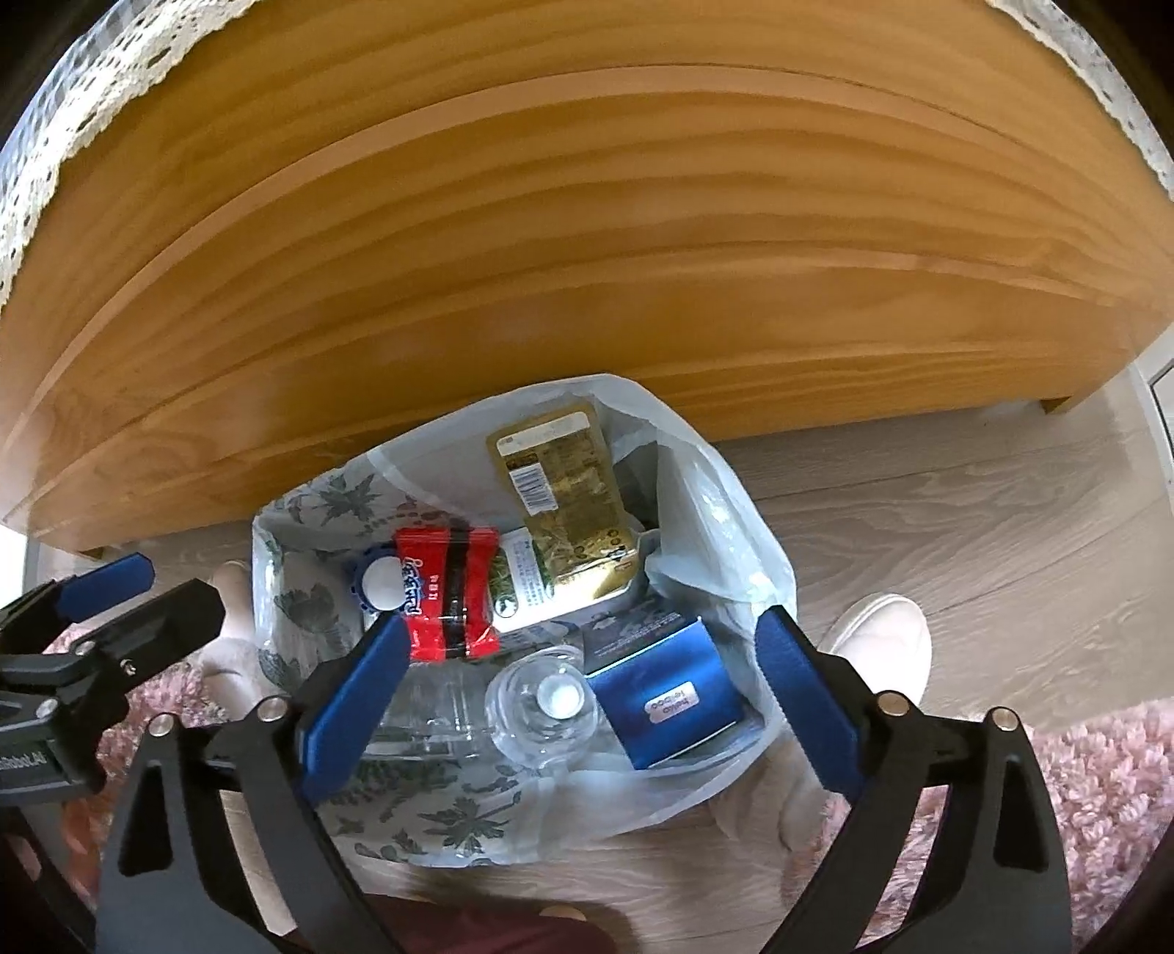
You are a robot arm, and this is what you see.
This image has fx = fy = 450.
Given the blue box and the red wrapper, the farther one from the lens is the red wrapper.
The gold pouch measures 2.2 inches across.
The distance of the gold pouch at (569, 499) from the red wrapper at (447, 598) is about 3.9 inches.
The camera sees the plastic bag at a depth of 7.5 inches.
